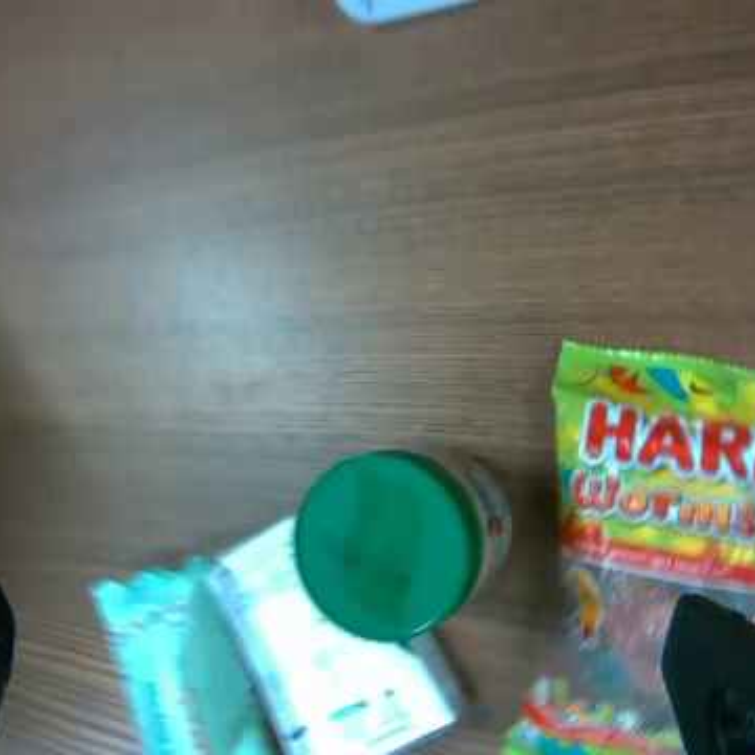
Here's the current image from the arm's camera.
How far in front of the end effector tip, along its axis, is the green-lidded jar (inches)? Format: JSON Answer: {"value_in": 4.6}
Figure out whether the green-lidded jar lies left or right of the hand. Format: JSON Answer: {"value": "right"}
